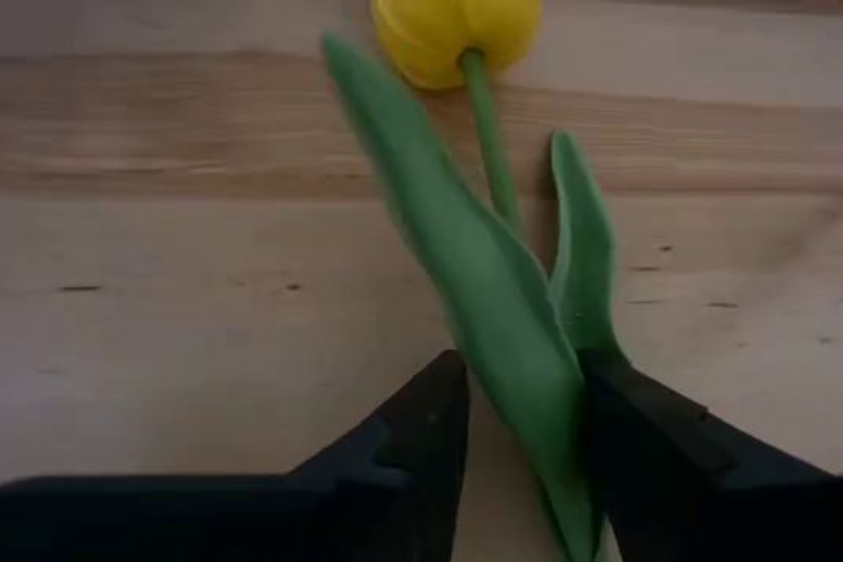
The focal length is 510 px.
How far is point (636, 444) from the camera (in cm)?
7.6
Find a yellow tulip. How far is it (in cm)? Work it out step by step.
Position in the image: (430, 28)
Edge pixels: (383, 44), (529, 44)
Size in pixels = 529 − 383 = 146 px
Real size ≈ 3.1 cm
Distance from the camera = focal length × real size ÷ size in pixels = 510 × 3.1 ÷ 146 = 10.8 cm
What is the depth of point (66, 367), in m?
0.10
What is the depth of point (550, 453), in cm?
10.0
